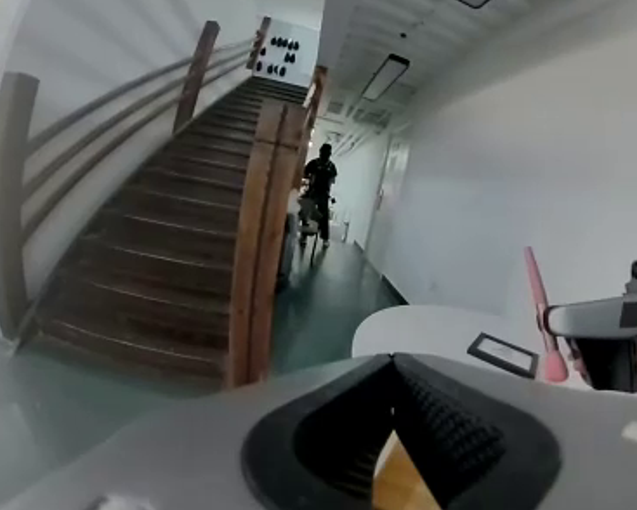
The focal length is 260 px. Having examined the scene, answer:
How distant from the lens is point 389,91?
10.248 feet

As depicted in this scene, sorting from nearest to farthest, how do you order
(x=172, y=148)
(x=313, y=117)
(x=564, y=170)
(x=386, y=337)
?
(x=386, y=337)
(x=564, y=170)
(x=172, y=148)
(x=313, y=117)

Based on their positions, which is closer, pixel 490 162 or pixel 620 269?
pixel 620 269

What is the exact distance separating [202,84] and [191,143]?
809mm

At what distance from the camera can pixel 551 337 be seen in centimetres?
14.5

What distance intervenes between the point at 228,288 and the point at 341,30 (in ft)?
7.630

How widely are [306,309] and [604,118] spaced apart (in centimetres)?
241.6

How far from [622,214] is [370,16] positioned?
2.424 metres

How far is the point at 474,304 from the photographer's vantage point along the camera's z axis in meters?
1.506

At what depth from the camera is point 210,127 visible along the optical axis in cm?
284.6

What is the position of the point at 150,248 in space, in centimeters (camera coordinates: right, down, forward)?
(-112.1, -2.2, 170.4)

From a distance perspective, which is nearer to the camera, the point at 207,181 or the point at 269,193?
the point at 269,193

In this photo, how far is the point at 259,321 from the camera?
106.7 cm

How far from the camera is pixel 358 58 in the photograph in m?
2.559

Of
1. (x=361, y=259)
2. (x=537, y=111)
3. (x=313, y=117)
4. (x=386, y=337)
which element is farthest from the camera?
(x=361, y=259)

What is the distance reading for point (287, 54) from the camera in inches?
230.51

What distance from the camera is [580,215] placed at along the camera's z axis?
2.556 ft

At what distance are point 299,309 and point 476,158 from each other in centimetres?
188.8

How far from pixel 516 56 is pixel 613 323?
2.086 meters

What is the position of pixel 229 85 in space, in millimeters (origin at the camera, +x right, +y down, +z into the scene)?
(-1509, -2563, 3702)

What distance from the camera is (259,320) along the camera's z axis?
1.065 m

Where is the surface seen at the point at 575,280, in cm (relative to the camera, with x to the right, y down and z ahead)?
(109.9, 14.4, 79.6)

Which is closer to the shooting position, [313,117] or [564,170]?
[564,170]
